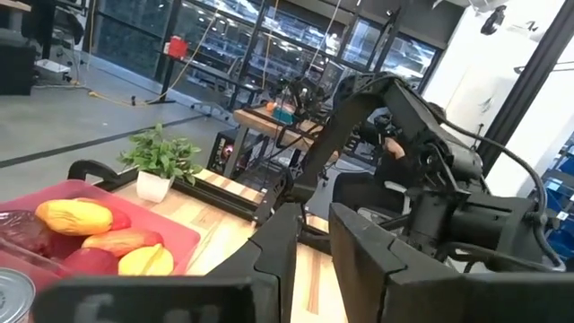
[request] I'm wondering how far the point at x=264, y=144 is from the point at x=143, y=47. (in feet) Reply in plain English.
[reply] Straight-line distance, the point at x=143, y=47 to the point at x=264, y=144: 9.9 feet.
[request] Compute the depth of the point at x=108, y=91 in camera coordinates. (in feet) Use a full sentence.
[reply] The distance between the lens and the point at x=108, y=91 is 12.9 feet.
[request] Depth to the point at x=83, y=71, please. (in feet) Use a full sentence.
[reply] From the lens, the point at x=83, y=71 is about 14.4 feet away.
[request] So how far away from us is the point at x=143, y=47 in this picture (feet)? Use a full sentence.
[reply] The camera sees the point at x=143, y=47 at a depth of 15.1 feet.
[request] Depth ordering question: the point at x=264, y=144 in front of the point at x=217, y=39 relative to the camera?
[reply] yes
[request] Tell me the distance from the viewpoint to the point at x=239, y=51. (in feet) Use a full sentence.
[reply] Relative to the camera, the point at x=239, y=51 sits at a depth of 14.5 feet.
[request] How long would a straight line from the point at x=239, y=51 to the point at x=91, y=117 be (feet)? Use a full sentence.
[reply] The segment joining the point at x=239, y=51 and the point at x=91, y=117 has a length of 7.5 feet.
